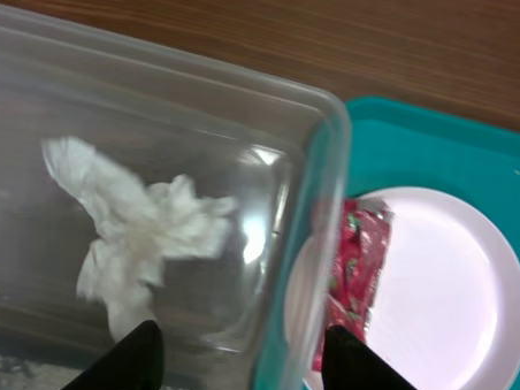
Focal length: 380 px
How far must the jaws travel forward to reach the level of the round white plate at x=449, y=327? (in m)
around 0.154 m
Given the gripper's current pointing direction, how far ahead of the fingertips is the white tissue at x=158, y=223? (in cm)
around 15.9 cm
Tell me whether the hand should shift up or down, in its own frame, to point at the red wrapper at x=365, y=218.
down
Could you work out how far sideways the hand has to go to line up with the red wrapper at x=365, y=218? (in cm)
right 8.5 cm
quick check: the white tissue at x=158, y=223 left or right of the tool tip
left
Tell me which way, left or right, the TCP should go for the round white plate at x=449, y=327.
right
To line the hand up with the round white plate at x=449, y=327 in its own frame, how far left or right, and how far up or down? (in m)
right 0.163 m, down 0.144 m
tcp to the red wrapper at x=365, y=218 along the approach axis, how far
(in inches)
around 6.4 in
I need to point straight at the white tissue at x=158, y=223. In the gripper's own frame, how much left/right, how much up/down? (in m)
left 0.060 m, down 0.053 m
